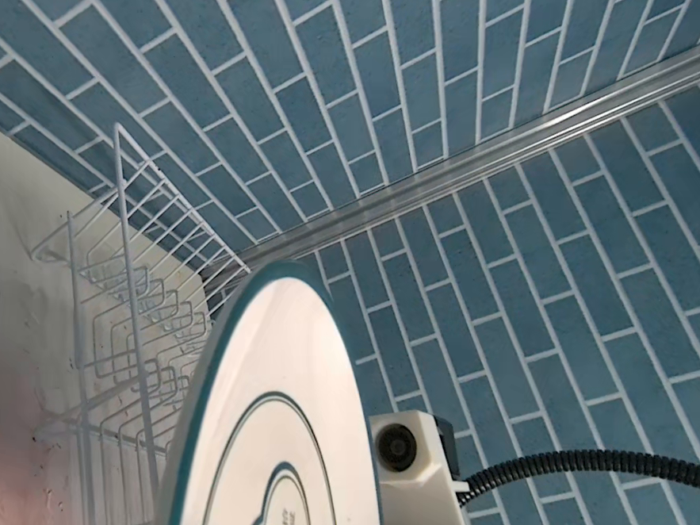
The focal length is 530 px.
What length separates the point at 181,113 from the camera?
0.542 metres

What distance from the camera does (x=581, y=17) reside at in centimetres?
67.1

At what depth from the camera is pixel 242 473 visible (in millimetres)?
125

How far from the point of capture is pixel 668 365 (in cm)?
72.9

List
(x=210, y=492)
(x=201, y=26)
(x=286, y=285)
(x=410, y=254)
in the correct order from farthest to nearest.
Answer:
1. (x=410, y=254)
2. (x=201, y=26)
3. (x=286, y=285)
4. (x=210, y=492)

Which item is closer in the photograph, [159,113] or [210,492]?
[210,492]

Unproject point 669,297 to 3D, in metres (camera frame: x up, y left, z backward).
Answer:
(-0.047, -0.352, -0.752)

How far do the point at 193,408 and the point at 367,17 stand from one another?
0.508m

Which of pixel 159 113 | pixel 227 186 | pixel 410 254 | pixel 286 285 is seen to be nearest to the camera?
pixel 286 285

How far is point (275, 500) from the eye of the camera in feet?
0.472

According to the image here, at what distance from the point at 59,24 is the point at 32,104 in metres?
0.086

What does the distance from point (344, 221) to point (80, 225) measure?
43.1cm

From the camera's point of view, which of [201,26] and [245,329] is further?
[201,26]

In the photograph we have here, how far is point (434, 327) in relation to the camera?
0.791 m

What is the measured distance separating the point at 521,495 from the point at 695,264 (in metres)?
0.318

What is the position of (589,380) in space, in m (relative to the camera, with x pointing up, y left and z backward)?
(-0.139, -0.272, -0.737)

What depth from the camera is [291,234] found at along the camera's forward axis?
844 mm

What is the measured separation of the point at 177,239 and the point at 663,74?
63.2 cm

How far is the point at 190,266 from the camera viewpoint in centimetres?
82.0

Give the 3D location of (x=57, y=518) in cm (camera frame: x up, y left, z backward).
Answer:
(-17.0, 20.6, -32.6)

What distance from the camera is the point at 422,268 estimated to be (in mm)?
820

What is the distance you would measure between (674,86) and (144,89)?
649 millimetres

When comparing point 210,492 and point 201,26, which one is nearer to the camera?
point 210,492
